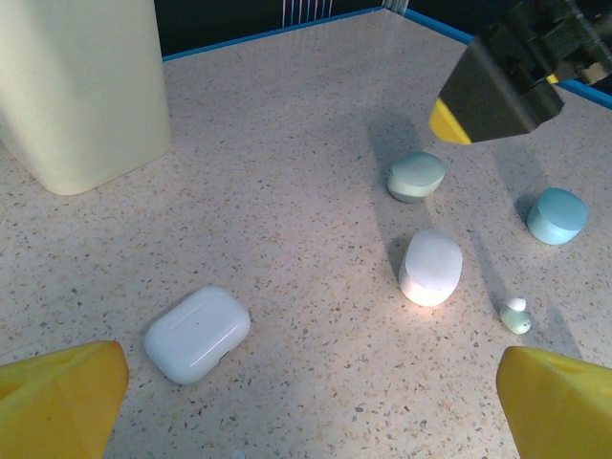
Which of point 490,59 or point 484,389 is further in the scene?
point 484,389

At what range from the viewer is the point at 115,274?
261 mm

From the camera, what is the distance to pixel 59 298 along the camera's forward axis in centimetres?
24.5

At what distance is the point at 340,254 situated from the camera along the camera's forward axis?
0.969ft

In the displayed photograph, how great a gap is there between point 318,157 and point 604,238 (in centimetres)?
27.9

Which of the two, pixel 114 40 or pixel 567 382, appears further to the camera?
pixel 114 40

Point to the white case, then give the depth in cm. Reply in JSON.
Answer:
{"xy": [196, 333], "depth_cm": 22.0}

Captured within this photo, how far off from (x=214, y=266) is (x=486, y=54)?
0.22 meters

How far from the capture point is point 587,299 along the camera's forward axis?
0.29 meters

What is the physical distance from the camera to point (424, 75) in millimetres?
531

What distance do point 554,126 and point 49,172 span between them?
1.830ft

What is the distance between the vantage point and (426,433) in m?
0.21

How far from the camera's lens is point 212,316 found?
22.8 centimetres

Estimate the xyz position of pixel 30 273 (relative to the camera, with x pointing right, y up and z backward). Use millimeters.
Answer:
(-191, -30, -255)

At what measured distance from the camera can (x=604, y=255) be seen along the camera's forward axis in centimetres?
32.7

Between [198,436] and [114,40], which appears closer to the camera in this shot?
[198,436]

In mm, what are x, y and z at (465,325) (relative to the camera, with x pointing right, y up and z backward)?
(114, -69, -265)

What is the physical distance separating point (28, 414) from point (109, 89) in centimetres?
26.9
